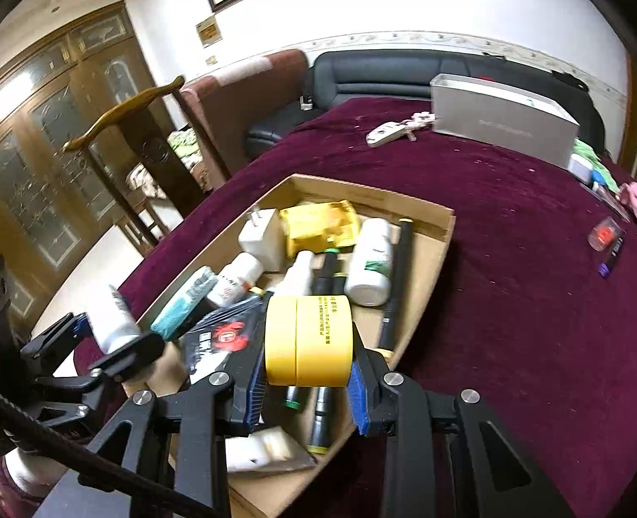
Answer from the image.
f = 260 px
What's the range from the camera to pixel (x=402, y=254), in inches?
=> Roughly 9 inches from the viewpoint.
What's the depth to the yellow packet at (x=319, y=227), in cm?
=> Maybe 25 centimetres.
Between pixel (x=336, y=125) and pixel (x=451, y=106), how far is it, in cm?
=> About 23 centimetres.
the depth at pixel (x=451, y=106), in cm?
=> About 35 centimetres from the camera.
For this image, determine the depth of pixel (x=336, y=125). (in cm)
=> Depth: 48 centimetres.
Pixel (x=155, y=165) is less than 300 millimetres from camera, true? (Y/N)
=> N.
